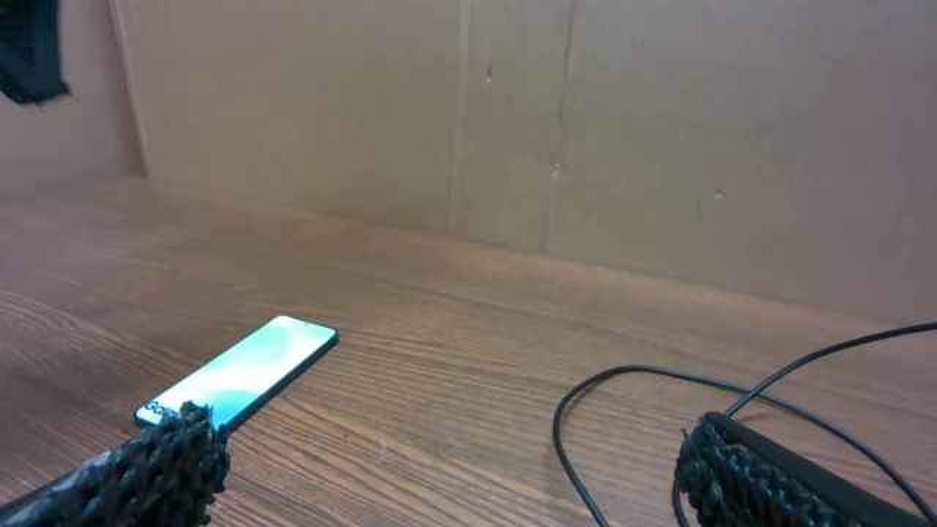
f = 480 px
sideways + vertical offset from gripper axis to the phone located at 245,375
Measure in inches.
Left 7.1 in / down 6.9 in
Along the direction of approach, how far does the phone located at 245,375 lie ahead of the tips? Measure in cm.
24.1 cm
